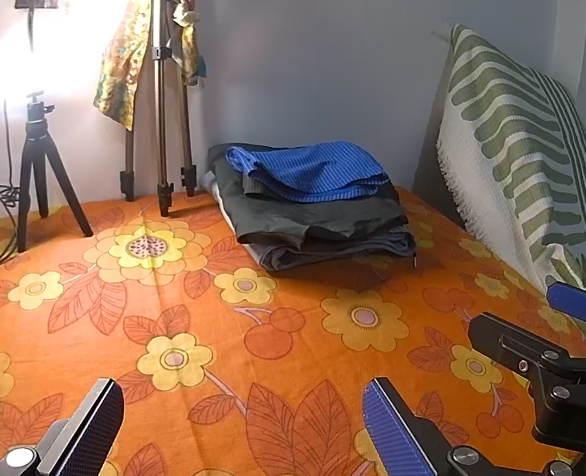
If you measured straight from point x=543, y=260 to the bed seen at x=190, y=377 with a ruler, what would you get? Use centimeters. 62.8 centimeters
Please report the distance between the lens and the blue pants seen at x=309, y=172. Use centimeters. 52.6 centimeters
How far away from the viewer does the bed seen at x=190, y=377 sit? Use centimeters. 28.7 centimeters
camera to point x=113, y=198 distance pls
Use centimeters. 57.8 centimeters
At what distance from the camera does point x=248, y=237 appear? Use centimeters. 41.3 centimeters
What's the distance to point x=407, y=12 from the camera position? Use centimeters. 63.1 centimeters
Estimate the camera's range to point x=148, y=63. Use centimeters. 48.6 centimeters
